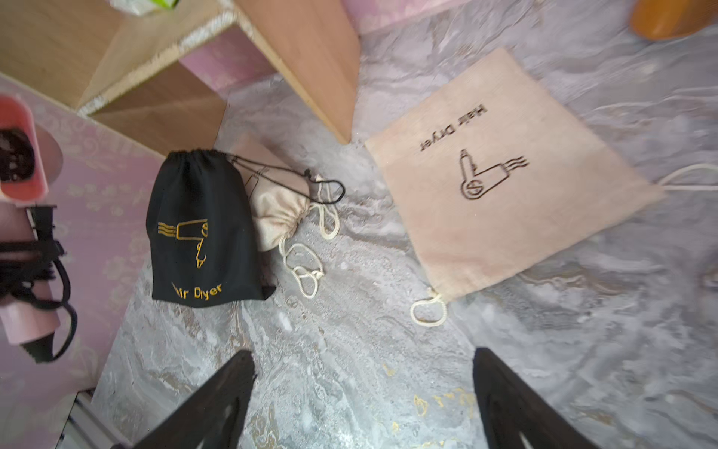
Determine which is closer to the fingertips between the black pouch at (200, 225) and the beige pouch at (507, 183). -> The beige pouch is nearest.
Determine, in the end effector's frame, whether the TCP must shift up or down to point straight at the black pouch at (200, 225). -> You'd move down.
